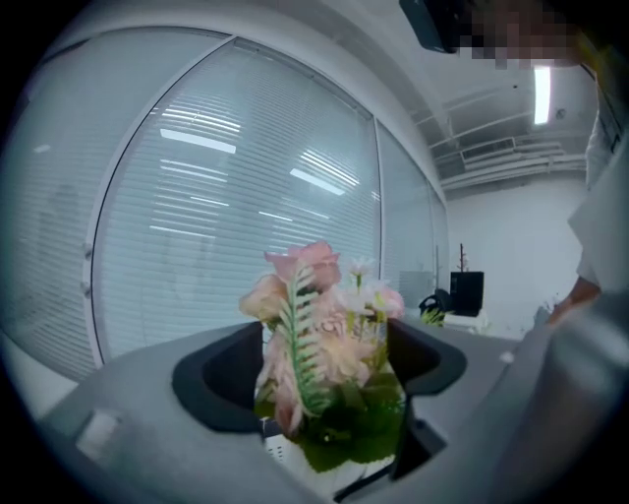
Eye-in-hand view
1. Which of the spot at column 404, row 185 or the spot at column 326, row 228 is the shorter distance from the camera?
The spot at column 326, row 228 is closer to the camera.
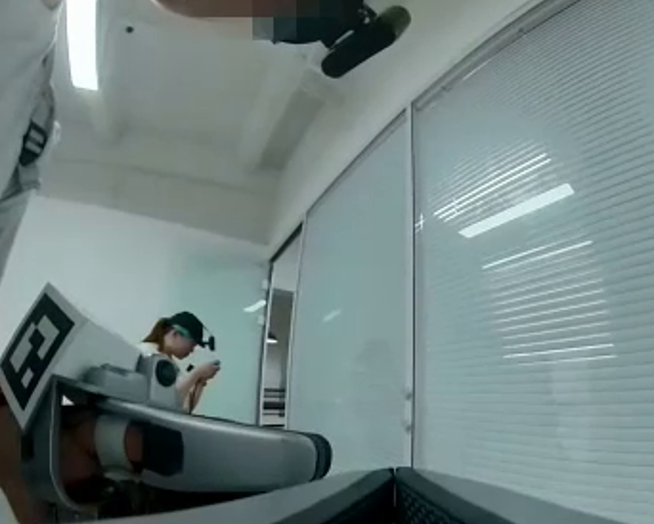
2. Which of the spot at column 454, row 362 or the spot at column 324, row 261 is the shorter distance from the camera?
The spot at column 454, row 362 is closer to the camera.
